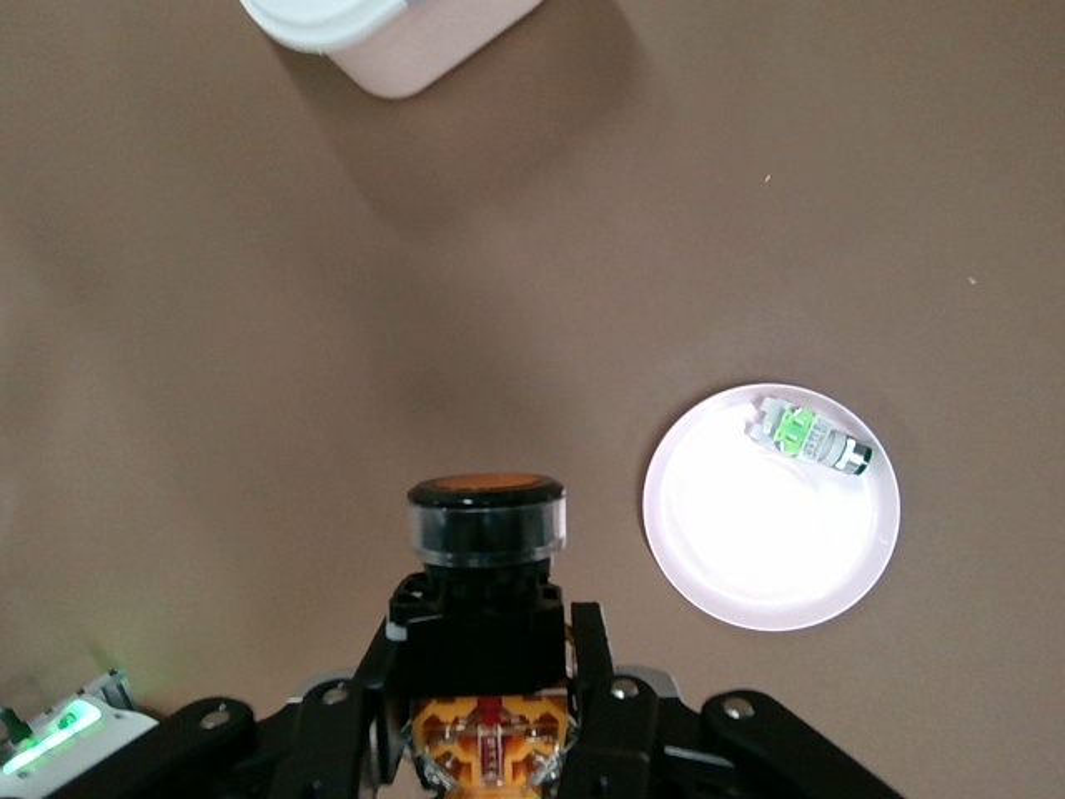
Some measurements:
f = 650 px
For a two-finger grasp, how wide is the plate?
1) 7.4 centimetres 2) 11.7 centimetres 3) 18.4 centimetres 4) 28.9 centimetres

3

